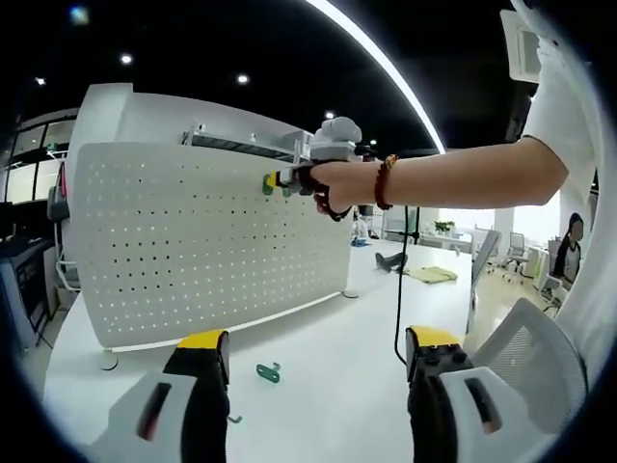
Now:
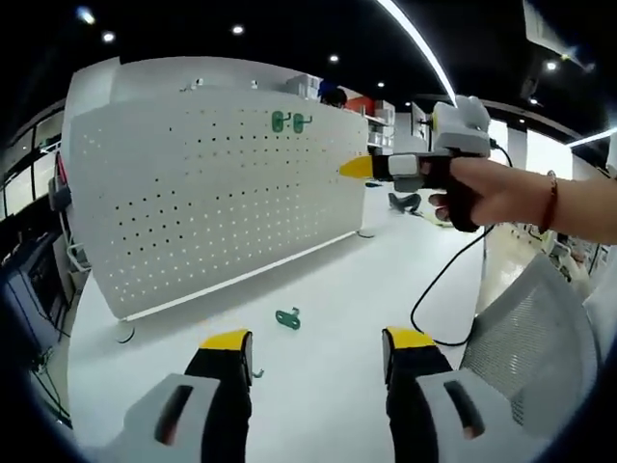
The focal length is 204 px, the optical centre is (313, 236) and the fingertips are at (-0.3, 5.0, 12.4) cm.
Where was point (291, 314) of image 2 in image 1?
[272, 369]
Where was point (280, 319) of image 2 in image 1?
[260, 373]
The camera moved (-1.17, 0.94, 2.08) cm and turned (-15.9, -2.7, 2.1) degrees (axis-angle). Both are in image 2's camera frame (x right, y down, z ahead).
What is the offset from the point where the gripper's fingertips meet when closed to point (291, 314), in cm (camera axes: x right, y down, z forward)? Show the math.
In image 1: (272, 369)
Lens distortion: too large to triangulate
Estimated depth ≈ 29.3 cm
Right of the camera ≈ -3.4 cm
Down from the camera ≈ 11.9 cm
From the fingertips = (right, down, depth) − fingertips = (-3.4, 11.9, 29.3) − (-0.3, 5.0, 12.4) = (-3.1, 6.9, 16.9) cm
Between the fingers? no
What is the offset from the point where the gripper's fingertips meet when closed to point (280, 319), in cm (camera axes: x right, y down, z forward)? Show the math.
In image 1: (260, 373)
Lens distortion: too large to triangulate
Estimated depth ≈ 30.4 cm
Right of the camera ≈ -5.4 cm
Down from the camera ≈ 13.3 cm
From the fingertips = (right, down, depth) − fingertips = (-5.4, 13.3, 30.4) − (-0.3, 5.0, 12.4) = (-5.1, 8.3, 18.0) cm
Between the fingers? no
